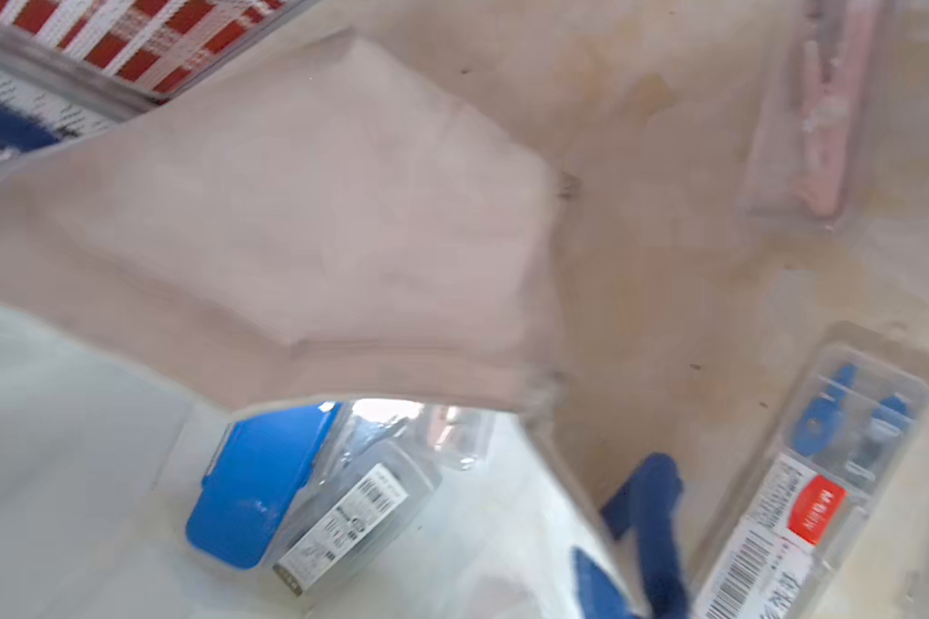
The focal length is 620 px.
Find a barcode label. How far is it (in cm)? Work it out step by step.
Location: (371, 500)
Edge pixels: (284, 580), (394, 478)
Size in the image = √((394 - 284)² + (580 - 478)²) = 150 px
Real size ≈ 8.6 cm
Depth = focal length × real size / size in the image = 620 × 8.6 / 150 = 35.5 cm
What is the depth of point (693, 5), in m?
0.329
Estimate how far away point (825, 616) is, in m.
0.244
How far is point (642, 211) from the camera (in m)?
0.324
